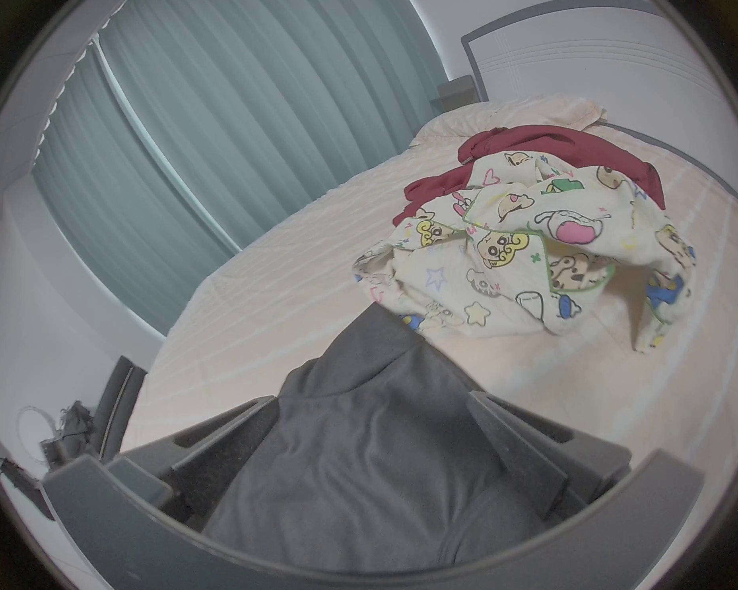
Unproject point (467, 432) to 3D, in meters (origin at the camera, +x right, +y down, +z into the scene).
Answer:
(0.071, 0.099, 0.123)

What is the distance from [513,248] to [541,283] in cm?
3.6

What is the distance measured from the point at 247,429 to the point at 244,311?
18.65 inches

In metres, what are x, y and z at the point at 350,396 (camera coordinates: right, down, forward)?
(-0.017, 0.094, 0.178)

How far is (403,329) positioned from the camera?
0.189 meters

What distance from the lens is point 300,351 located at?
275 mm

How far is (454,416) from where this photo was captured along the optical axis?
133mm

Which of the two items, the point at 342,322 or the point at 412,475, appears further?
the point at 342,322

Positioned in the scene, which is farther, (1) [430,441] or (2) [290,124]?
(2) [290,124]

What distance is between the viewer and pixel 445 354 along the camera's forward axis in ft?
0.595

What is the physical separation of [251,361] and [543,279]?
1.326 feet

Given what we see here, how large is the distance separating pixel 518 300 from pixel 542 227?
0.203 feet

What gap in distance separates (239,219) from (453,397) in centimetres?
155.5

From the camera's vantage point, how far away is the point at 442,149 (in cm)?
59.1

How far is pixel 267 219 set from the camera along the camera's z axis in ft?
4.156

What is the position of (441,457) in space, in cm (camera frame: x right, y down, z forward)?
(5.2, 11.6, 12.0)

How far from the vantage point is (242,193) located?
1116 millimetres

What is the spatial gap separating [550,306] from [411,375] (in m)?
0.126

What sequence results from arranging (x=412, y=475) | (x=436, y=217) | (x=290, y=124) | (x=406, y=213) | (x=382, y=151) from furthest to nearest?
(x=382, y=151)
(x=290, y=124)
(x=406, y=213)
(x=436, y=217)
(x=412, y=475)

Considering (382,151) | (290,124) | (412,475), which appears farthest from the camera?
(382,151)

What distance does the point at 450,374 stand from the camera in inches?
6.07

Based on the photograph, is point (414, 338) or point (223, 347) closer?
point (414, 338)

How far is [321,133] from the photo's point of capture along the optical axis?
997mm
